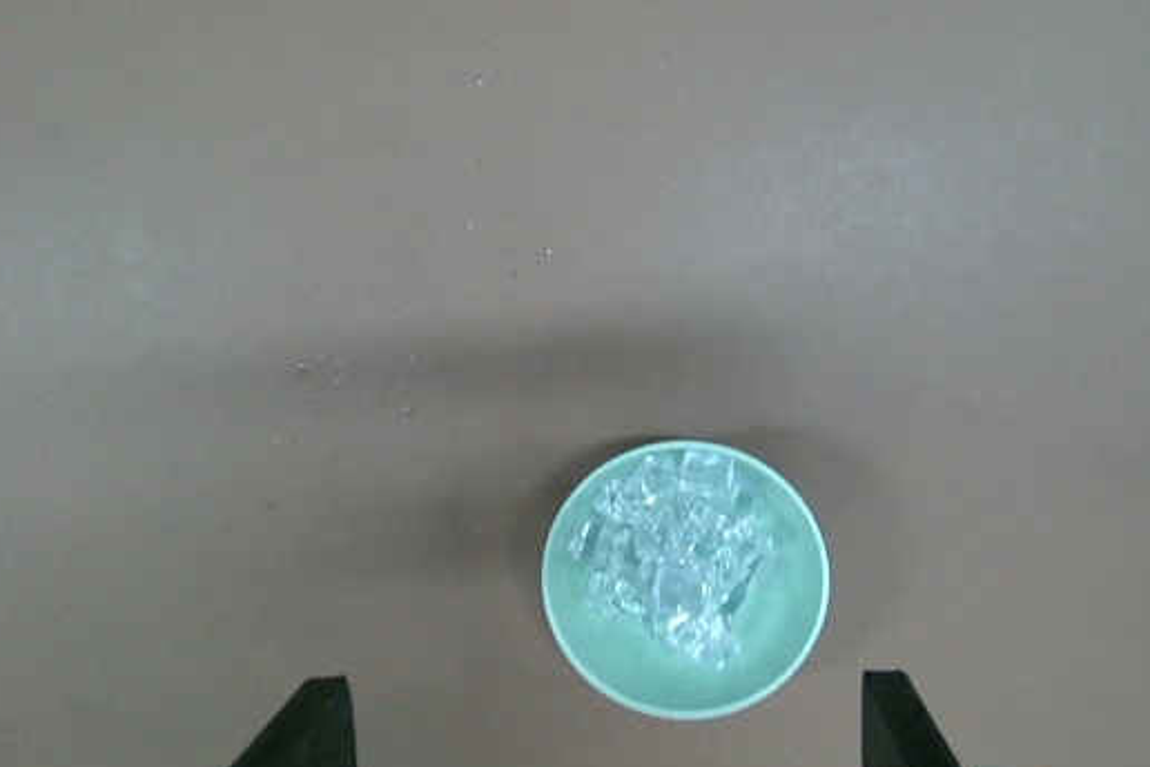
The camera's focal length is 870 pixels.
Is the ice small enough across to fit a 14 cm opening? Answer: yep
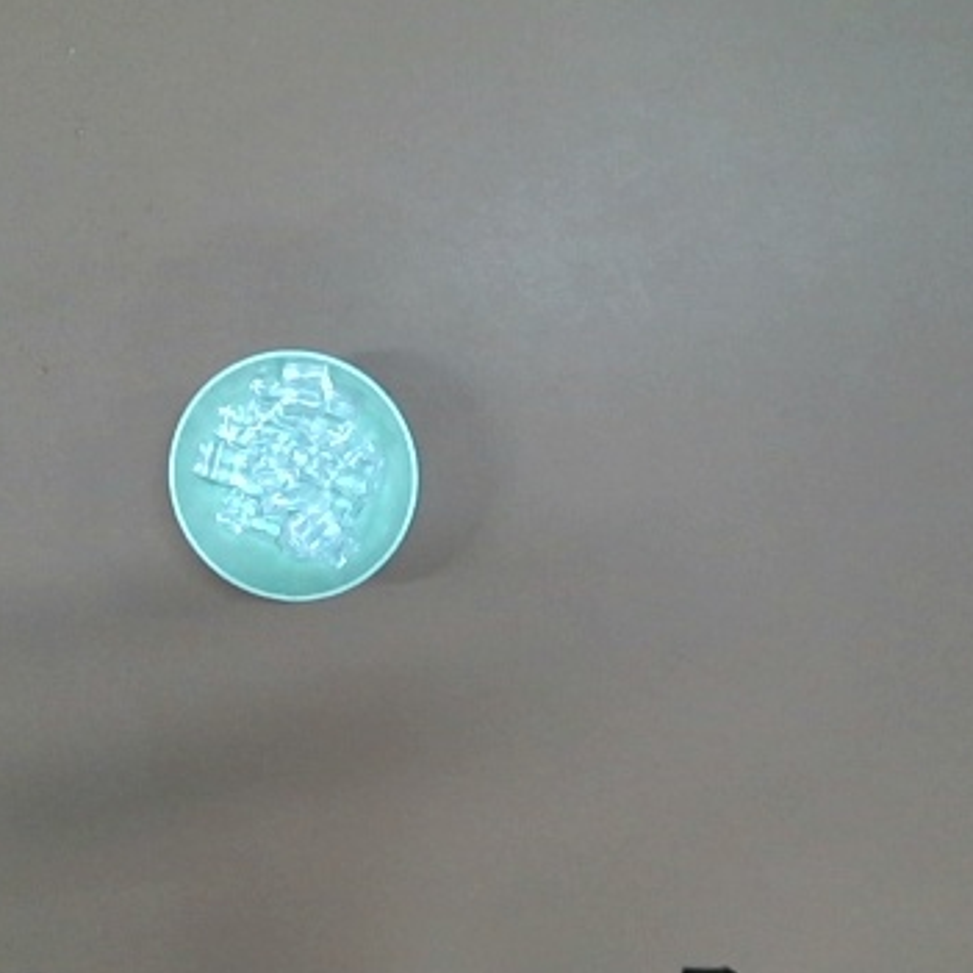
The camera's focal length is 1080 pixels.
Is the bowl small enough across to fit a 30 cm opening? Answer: yep
